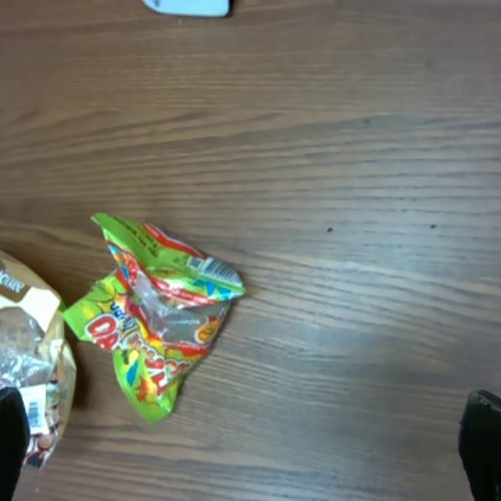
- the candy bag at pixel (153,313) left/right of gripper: left
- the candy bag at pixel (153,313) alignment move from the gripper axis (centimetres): left 6.8, down 11.8
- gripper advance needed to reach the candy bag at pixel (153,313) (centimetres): 22.2
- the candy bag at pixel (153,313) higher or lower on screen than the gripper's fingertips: higher
